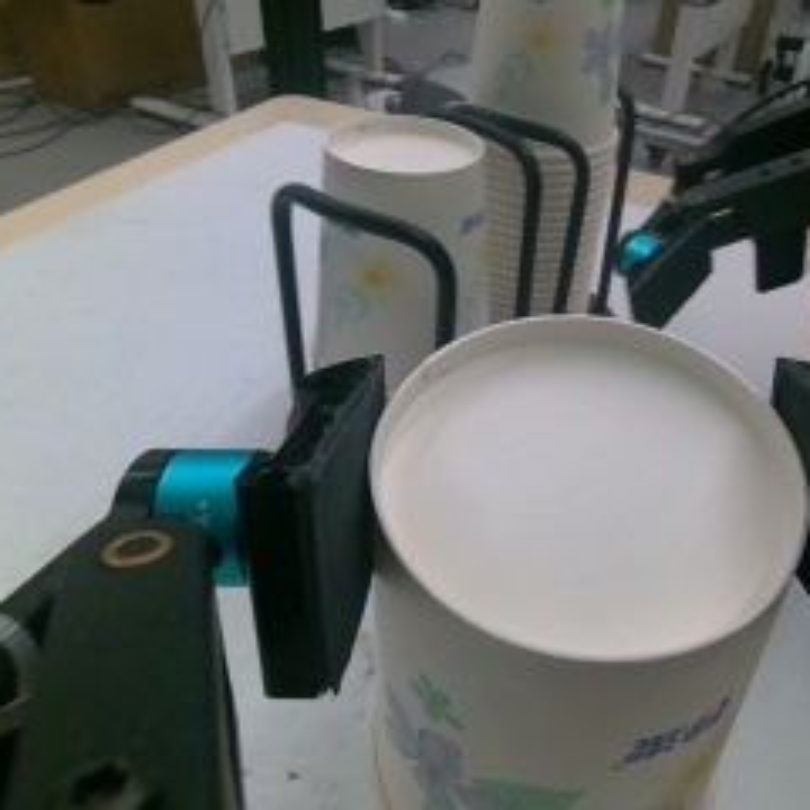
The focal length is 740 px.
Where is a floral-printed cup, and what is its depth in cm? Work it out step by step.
Position in the image: (545, 42)
Edge pixels: (474, 59), (615, 73)
Size in the image = sqrt((615 - 474)^2 + (73 - 59)^2) = 142 px
Physical size: about 5.8 cm
Distance = focal length * physical size / size in the image = 740 * 5.8 / 142 = 30.2 cm
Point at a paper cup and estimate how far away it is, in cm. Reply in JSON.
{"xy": [585, 464], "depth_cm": 8.7}
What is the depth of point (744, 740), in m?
0.24
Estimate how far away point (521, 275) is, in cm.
28.8
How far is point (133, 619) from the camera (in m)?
0.06
